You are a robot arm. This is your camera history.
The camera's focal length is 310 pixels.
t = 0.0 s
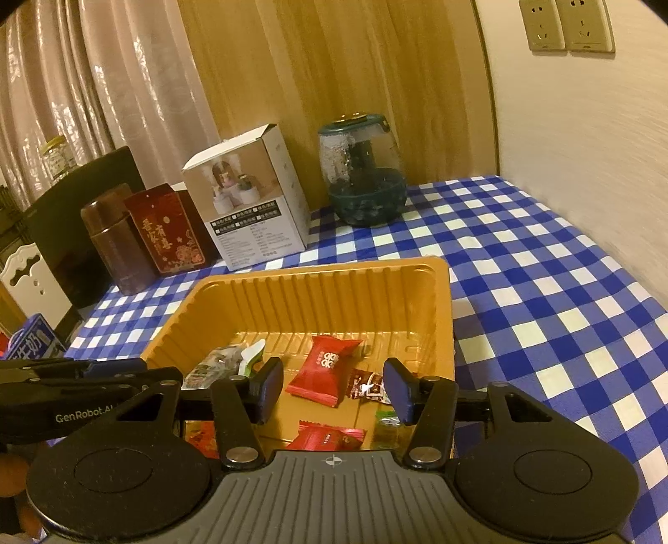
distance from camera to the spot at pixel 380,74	43.3 cm.
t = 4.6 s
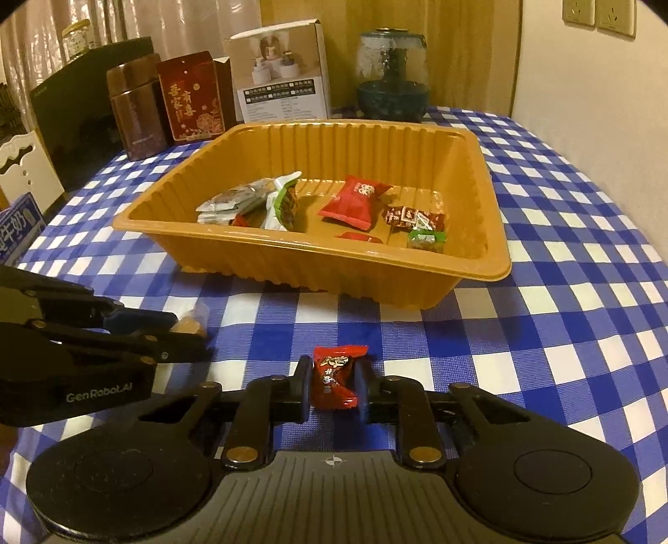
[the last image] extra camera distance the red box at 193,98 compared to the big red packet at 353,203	15.5 cm.
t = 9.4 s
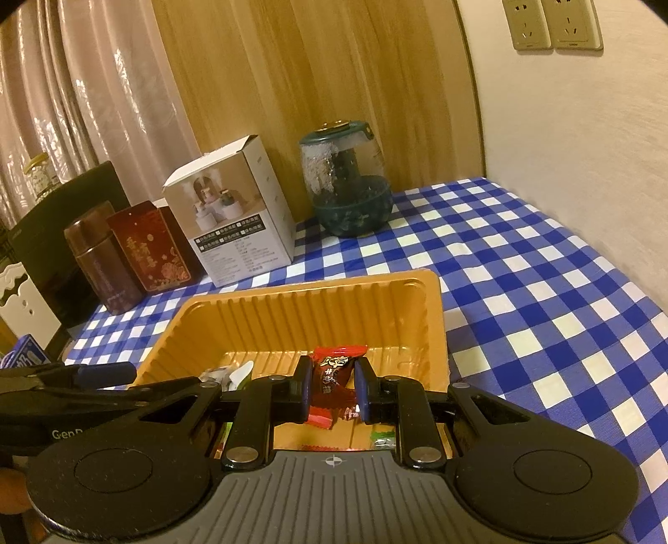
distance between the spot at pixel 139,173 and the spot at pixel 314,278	135.1 cm.
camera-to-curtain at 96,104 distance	96.5 cm.
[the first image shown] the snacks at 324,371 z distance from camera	25.1 cm.
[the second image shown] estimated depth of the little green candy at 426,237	22.7 cm.
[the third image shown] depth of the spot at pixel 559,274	28.8 cm.
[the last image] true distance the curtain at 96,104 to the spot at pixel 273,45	128.2 cm.
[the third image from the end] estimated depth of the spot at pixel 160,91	105.5 cm.
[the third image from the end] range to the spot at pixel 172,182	133.3 cm.
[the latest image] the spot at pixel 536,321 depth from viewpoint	25.3 cm.
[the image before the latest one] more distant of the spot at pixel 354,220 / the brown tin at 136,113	The brown tin at 136,113.
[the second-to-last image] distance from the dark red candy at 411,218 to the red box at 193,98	43.4 cm.
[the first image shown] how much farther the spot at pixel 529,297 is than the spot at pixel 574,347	6.2 cm.
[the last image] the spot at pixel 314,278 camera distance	41.5 cm.
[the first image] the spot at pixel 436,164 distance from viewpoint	53.4 cm.
